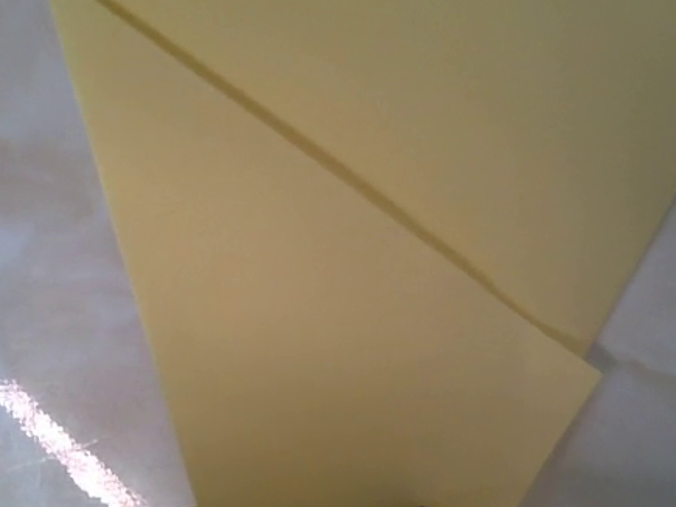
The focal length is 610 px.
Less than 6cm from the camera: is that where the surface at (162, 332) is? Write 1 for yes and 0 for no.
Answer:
0
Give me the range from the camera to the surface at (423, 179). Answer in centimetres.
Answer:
~11.3cm
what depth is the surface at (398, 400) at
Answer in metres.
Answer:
~0.106m
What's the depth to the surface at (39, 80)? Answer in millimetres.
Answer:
~127mm
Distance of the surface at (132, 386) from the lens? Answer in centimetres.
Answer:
~11.4cm
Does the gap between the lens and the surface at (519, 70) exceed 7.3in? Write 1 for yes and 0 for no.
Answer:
0
